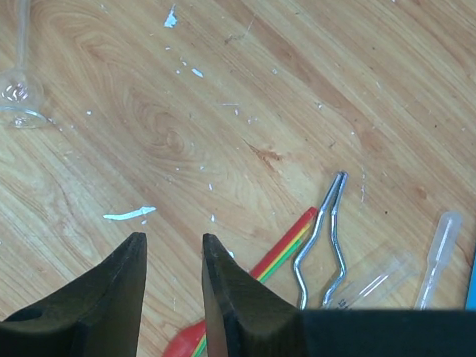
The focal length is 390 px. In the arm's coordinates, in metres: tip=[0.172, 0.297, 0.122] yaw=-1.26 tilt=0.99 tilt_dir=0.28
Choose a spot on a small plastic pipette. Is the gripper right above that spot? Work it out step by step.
Small plastic pipette: pixel (443, 245)
Spot straight below the gripper: (170, 242)
Error right in the picture ≈ 0.184 m
Error up in the picture ≈ -0.001 m
Picture right, in the arm's axes = (cos(yaw), sin(yaw)) = (cos(-1.26), sin(-1.26)) = (0.306, -0.952)
Picture up, in the arm's axes = (-sin(yaw), cos(yaw)) = (0.952, 0.306)
Move = error right · picture right + error up · picture up = 0.184 · (0.306, -0.952) + (-0.001) · (0.952, 0.306) = (0.055, -0.175) m
New position = tip + move = (0.172, 0.297) + (0.055, -0.175) = (0.227, 0.122) m
Length of the move = √(0.055² + (-0.175)²) = 0.183 m
Lined up (within 0.02 m)? 0.183 ≥ 0.02, so no
